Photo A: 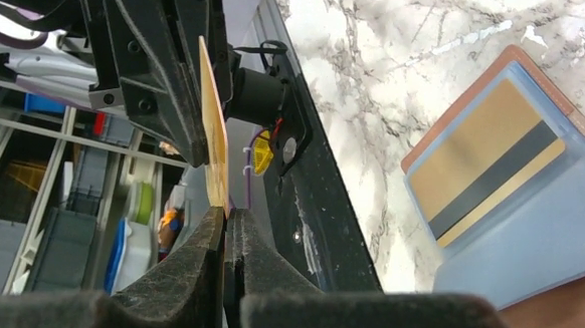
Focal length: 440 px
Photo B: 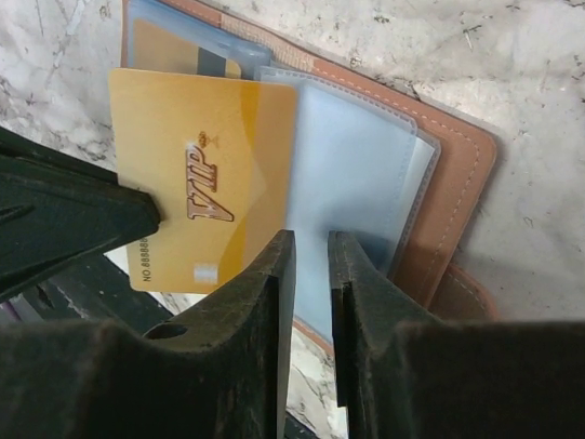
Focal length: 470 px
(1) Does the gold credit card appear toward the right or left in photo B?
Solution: left
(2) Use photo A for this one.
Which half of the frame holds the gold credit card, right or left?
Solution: right
